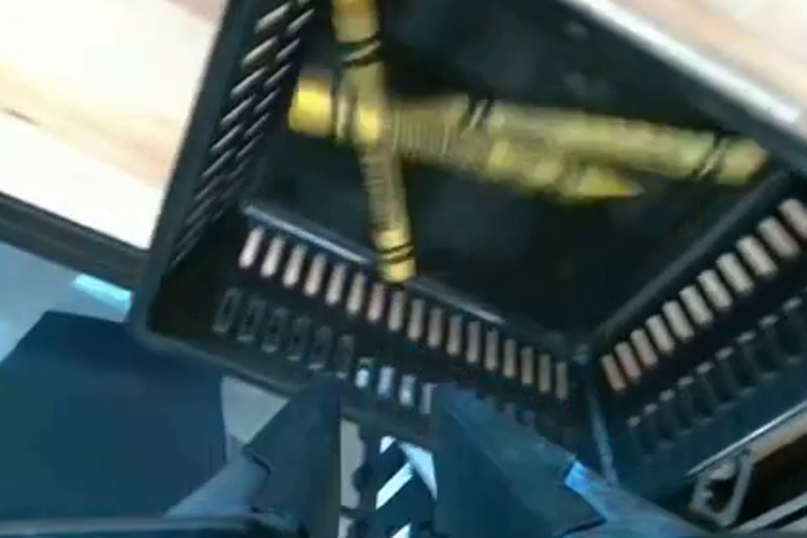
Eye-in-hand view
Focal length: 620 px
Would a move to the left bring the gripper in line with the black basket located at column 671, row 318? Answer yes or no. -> No.
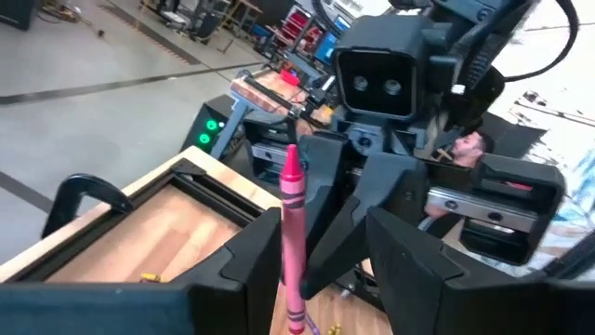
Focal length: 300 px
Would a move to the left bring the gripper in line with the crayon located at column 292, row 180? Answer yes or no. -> Yes.
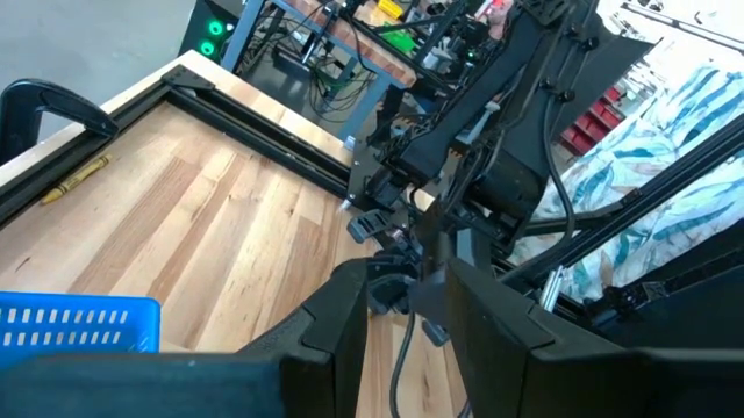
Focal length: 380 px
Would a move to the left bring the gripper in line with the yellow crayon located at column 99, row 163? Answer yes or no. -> Yes.
